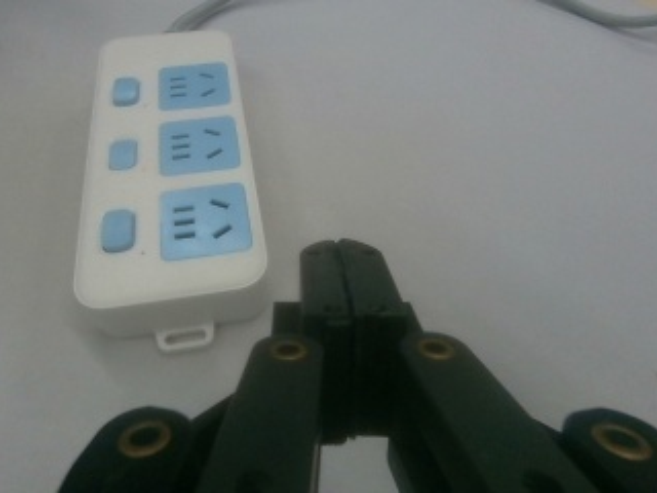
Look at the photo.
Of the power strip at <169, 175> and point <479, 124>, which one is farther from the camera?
I'd go with point <479, 124>.
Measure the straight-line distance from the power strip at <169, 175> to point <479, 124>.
That's roughly 17.5 centimetres.
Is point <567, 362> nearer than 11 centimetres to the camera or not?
no
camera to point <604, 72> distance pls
It's roughly 29.6 centimetres from the lens.
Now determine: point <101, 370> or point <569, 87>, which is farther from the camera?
Point <569, 87> is the farther one.
